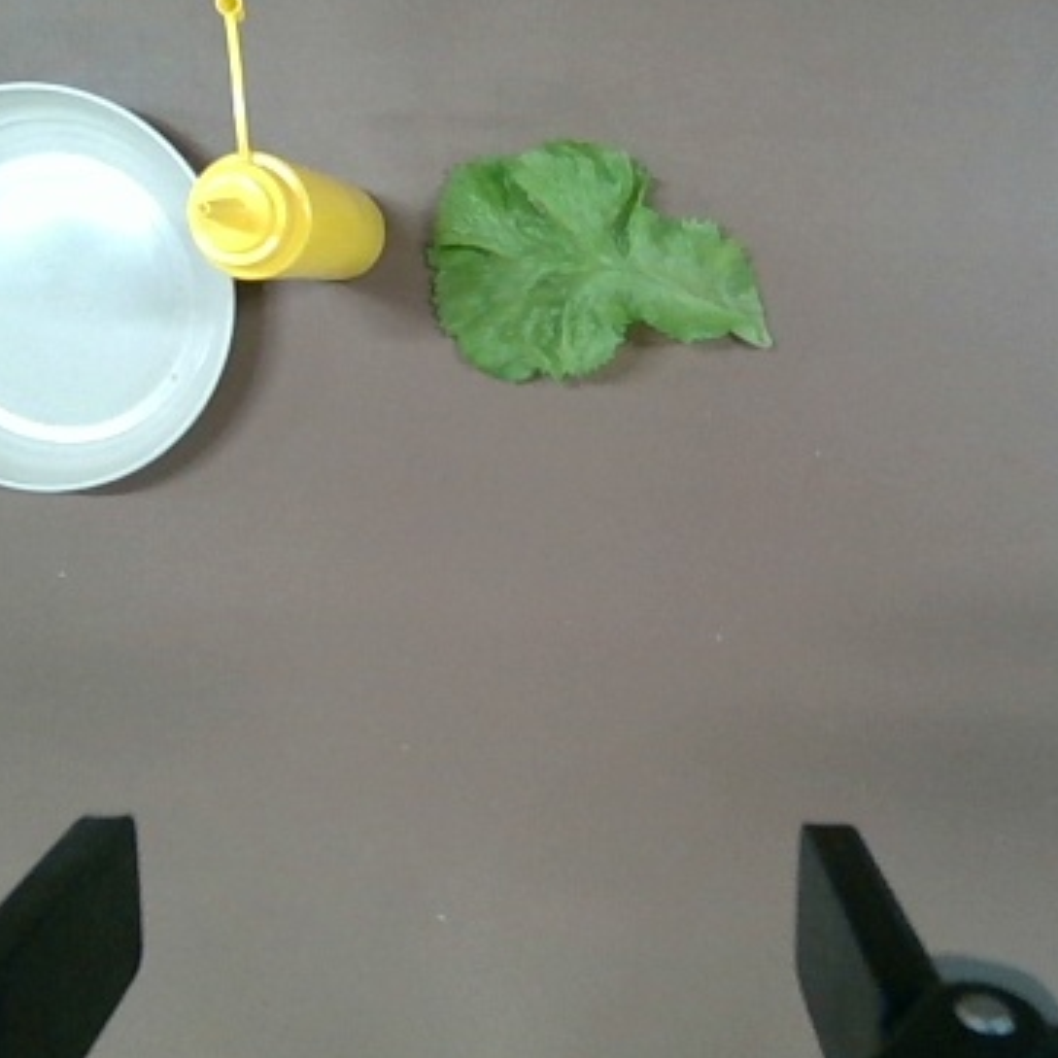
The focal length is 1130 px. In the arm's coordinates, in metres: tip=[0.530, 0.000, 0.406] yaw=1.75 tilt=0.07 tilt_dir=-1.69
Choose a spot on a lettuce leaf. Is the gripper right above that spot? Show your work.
Lettuce leaf: pixel (555, 257)
Going straight down, the gripper lands at: (577, 480)
Error right in the image ≈ -0.010 m
Error up in the image ≈ 0.109 m
Image right, in the arm's axes = (cos(yaw), sin(yaw)) = (cos(1.75), sin(1.75)) = (-0.178, 0.984)
Image up, in the arm's axes = (-sin(yaw), cos(yaw)) = (-0.984, -0.178)
Move = error right × image right + error up × image up = -0.010 × (-0.178, 0.984) + 0.109 × (-0.984, -0.178) = (-0.105, -0.029) m
Goal = tip + move = (0.530, 0.000) + (-0.105, -0.029) = (0.425, -0.029) m
Distance to move = √((-0.105)² + (-0.029)²) = 0.109 m
Lined up (within 0.02 m)? 0.109 ≥ 0.02, so no
